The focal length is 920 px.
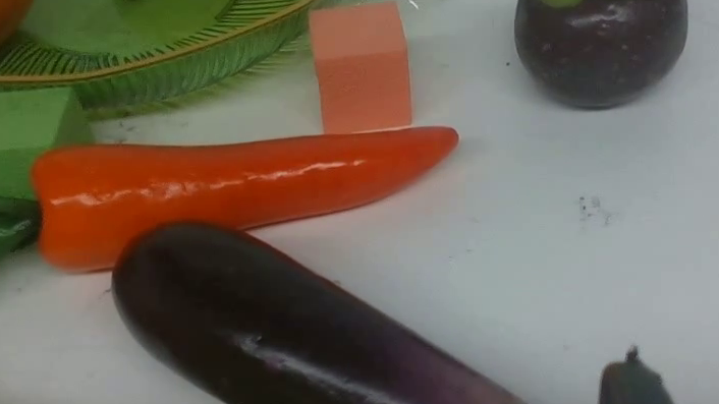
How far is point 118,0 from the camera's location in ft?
1.465

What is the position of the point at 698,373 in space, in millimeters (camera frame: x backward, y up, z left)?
(-266, -50, -98)

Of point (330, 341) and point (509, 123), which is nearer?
point (330, 341)

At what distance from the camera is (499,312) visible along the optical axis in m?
0.290

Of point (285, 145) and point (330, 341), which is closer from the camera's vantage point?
point (330, 341)

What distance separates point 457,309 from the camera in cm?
29.2

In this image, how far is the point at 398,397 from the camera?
0.227 metres

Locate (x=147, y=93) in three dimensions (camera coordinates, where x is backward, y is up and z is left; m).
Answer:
(-0.366, 0.043, 0.084)

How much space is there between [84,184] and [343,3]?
0.180 m

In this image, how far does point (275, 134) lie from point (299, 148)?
50 millimetres

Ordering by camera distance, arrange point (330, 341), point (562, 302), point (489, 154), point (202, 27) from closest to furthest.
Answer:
point (330, 341) → point (562, 302) → point (489, 154) → point (202, 27)

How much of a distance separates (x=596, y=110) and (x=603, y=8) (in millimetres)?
47

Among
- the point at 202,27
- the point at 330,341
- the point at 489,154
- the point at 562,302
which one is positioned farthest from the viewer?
the point at 202,27

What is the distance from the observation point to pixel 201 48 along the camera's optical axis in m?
0.349

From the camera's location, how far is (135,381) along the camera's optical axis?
0.283m

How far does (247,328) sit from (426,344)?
0.156 ft

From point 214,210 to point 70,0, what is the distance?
19.7cm

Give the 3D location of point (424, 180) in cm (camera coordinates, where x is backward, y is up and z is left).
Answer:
(-33.9, 0.8, -2.4)

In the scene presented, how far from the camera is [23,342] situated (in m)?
0.300

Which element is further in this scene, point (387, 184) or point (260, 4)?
point (260, 4)

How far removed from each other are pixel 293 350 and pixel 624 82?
173 mm

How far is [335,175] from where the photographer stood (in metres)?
0.317

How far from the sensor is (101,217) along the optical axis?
0.977 ft
